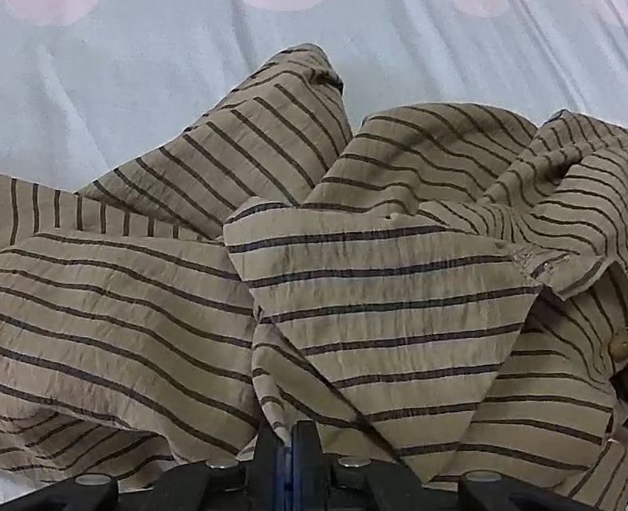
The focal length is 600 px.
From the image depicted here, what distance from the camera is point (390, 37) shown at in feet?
1.11

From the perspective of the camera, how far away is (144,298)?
176 millimetres

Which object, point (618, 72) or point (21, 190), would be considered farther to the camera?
point (618, 72)

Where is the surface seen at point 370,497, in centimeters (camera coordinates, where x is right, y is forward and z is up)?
(1.0, 9.3, -4.0)

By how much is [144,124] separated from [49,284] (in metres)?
0.12

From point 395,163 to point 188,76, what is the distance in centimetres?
12.3

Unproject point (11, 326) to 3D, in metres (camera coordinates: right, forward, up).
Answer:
(-0.098, 0.174, -0.022)

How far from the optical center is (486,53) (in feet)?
1.16

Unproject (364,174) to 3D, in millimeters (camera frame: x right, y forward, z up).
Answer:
(21, 247, 34)

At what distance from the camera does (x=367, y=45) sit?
33.3 cm

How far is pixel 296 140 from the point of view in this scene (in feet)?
0.80

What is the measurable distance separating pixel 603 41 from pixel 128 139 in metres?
0.34

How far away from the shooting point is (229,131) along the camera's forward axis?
241 millimetres

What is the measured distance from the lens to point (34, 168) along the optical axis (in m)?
0.26

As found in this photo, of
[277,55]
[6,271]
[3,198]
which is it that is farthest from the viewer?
[277,55]

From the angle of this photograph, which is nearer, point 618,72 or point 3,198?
point 3,198

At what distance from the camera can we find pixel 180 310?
175 mm

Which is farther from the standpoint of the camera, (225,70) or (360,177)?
(225,70)

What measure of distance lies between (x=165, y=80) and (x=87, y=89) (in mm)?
42

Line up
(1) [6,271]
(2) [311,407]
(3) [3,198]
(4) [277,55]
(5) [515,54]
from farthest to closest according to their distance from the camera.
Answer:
(5) [515,54] > (4) [277,55] > (3) [3,198] > (1) [6,271] > (2) [311,407]

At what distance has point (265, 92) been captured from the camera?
0.24m

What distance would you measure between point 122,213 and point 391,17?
0.21 meters

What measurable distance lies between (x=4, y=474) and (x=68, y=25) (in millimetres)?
241
